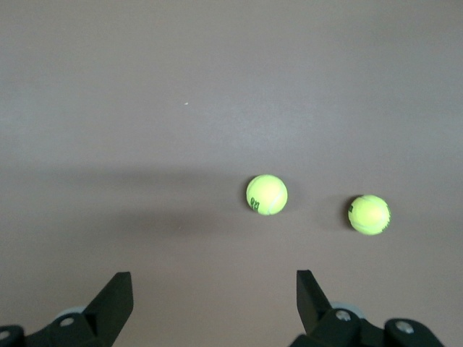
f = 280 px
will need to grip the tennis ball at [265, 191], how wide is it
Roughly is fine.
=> Just about 7 centimetres.
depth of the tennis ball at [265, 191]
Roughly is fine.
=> 46 centimetres or so.
